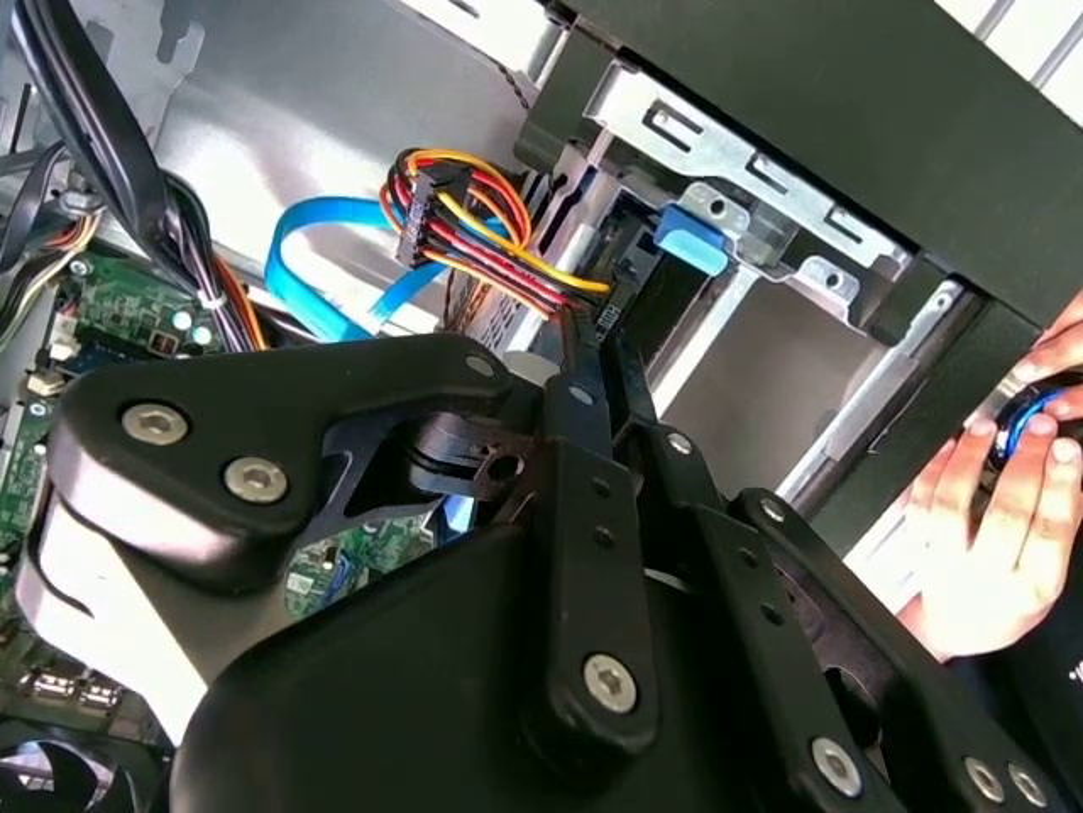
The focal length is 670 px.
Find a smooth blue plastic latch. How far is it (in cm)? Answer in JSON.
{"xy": [682, 236], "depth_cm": 14.7}
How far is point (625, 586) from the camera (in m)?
0.080
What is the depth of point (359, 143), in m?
0.280
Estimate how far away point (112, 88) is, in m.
0.155
